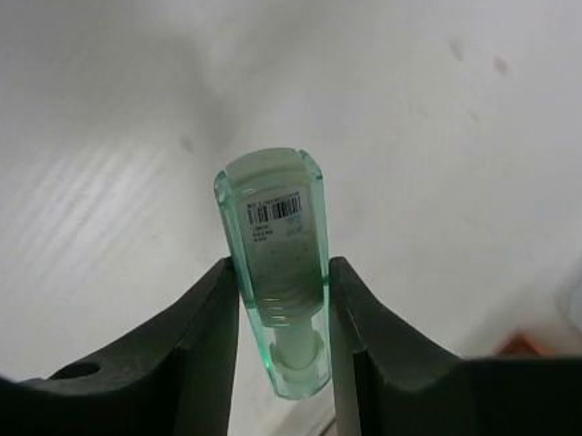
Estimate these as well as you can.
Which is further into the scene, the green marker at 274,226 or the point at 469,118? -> The point at 469,118.
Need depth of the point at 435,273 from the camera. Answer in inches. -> 11.1 inches.
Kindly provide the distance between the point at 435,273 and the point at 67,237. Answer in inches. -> 7.2 inches.
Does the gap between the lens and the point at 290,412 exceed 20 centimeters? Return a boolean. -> True
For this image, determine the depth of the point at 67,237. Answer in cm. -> 20.2 centimeters.
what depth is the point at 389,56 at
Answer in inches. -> 8.4 inches.
